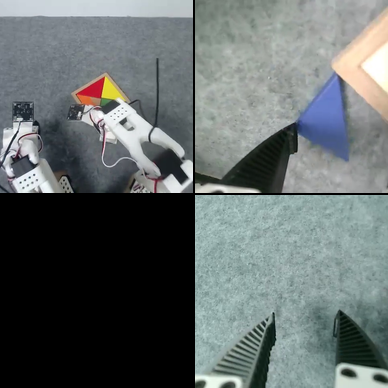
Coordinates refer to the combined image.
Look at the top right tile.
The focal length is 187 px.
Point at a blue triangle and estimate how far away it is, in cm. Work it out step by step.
Location: (328, 119)
Opposite edges: (298, 121), (344, 116)
Span in pixels = sqrt((344 - 298)**2 + (121 - 116)**2) = 46 px
Physical span ~ 3.1 cm
Depth = focal length * physical span / span in pixels = 187 * 3.1 / 46 = 12.6 cm
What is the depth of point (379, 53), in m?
0.10
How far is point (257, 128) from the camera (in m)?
0.14
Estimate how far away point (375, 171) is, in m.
0.15
